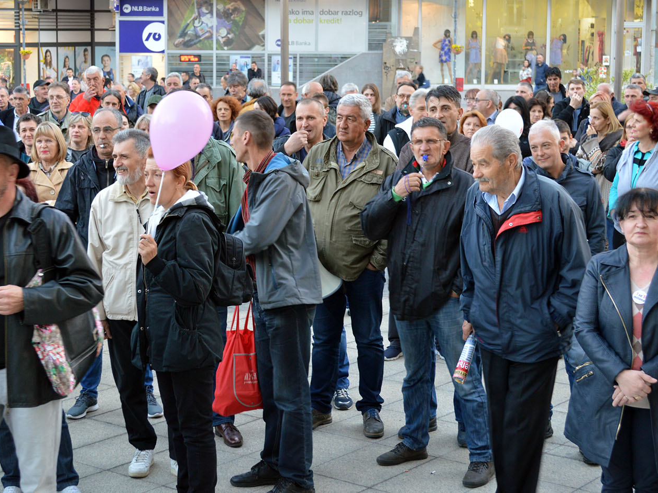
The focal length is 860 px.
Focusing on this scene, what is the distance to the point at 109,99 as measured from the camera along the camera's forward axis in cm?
1073

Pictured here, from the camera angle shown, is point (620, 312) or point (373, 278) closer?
point (620, 312)

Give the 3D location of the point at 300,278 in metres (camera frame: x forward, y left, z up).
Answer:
(4.81, 0.16, -0.18)

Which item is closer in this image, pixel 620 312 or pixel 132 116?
pixel 620 312

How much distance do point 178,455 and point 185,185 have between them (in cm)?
141

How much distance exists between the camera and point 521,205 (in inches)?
168

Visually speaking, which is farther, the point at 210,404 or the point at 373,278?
the point at 373,278

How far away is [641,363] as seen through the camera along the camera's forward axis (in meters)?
3.99

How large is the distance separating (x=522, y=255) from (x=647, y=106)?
10.8 feet

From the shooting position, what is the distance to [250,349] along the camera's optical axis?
5.21m

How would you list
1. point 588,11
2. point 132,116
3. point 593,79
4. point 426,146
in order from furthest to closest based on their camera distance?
1. point 588,11
2. point 593,79
3. point 132,116
4. point 426,146

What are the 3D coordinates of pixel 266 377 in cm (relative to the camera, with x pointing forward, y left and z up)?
(510, 37, -77)

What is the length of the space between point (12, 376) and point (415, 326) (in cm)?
247

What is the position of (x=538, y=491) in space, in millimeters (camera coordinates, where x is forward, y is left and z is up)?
(4888, -1180, -1381)

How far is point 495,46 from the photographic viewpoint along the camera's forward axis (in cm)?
3010

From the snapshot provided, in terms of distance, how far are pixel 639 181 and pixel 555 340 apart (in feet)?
11.3

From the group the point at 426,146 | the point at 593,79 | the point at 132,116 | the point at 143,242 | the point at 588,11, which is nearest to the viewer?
the point at 143,242

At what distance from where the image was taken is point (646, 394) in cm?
388

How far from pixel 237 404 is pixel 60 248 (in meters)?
1.76

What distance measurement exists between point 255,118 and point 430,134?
3.37 ft

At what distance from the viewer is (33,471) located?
378 cm

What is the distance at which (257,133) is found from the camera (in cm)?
481

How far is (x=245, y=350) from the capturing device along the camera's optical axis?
520 centimetres
